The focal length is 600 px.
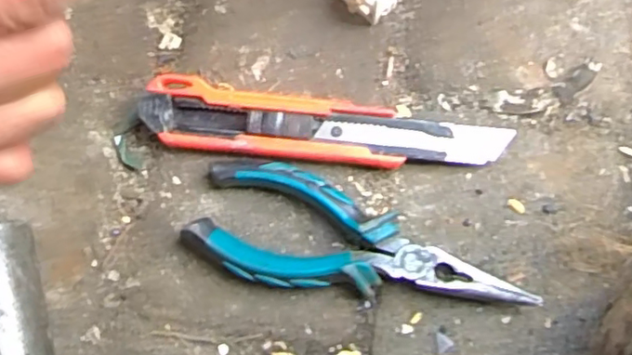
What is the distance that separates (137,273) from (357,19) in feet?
0.579

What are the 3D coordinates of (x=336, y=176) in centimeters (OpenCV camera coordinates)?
(1.1, -0.1, 30.5)

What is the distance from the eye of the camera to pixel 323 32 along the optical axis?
1.074ft

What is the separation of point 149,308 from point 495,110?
0.659 ft

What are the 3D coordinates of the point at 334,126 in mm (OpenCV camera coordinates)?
(9, -25, 300)

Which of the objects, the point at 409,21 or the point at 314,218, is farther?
the point at 409,21

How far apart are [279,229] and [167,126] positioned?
7.5 centimetres

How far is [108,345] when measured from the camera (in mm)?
290

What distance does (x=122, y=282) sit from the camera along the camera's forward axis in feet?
0.971

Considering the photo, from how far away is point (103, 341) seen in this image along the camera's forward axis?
0.290 meters

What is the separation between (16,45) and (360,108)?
0.167 m

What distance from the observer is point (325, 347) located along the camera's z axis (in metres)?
0.285

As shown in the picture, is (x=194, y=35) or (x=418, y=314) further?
(x=194, y=35)

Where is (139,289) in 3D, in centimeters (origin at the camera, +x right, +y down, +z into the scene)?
(-8.6, 5.4, 29.3)

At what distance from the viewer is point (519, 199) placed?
11.69 inches

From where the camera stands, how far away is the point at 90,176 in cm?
30.8

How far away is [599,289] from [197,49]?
0.778 feet

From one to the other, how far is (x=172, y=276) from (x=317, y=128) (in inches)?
4.00

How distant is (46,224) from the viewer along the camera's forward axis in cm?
30.3

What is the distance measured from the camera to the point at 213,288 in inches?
11.49
